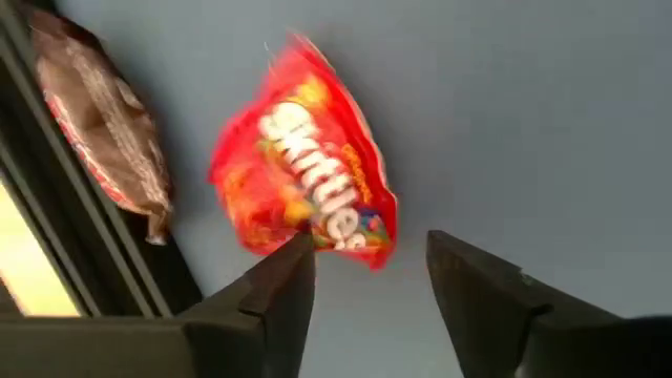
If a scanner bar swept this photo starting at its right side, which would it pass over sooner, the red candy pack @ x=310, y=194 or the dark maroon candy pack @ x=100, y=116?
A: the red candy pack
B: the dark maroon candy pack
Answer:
A
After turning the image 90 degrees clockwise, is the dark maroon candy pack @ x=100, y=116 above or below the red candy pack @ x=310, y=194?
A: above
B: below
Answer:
A
